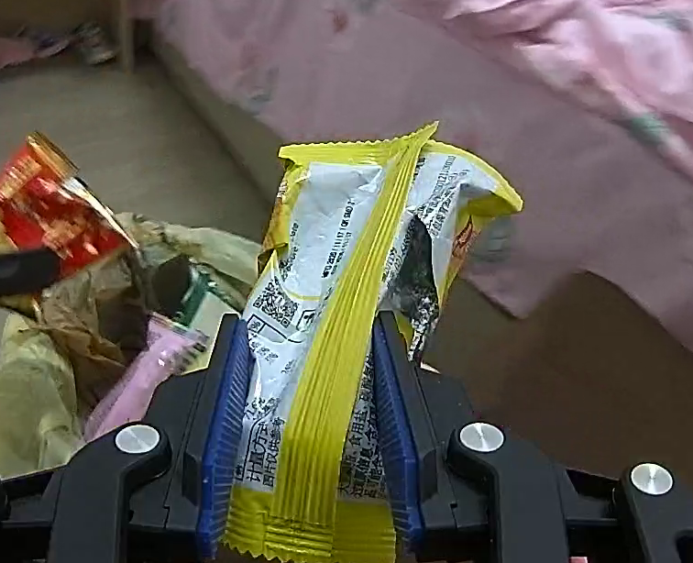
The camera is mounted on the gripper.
> Can you tell me whether the spot at (x=72, y=466) or the spot at (x=572, y=198) is closer to the camera?
the spot at (x=72, y=466)
> Is the spot at (x=524, y=393) nearer than 0.6 metres to the camera or not? (yes/no)
yes
> Camera distance of the spot at (x=599, y=346)?
0.362 metres
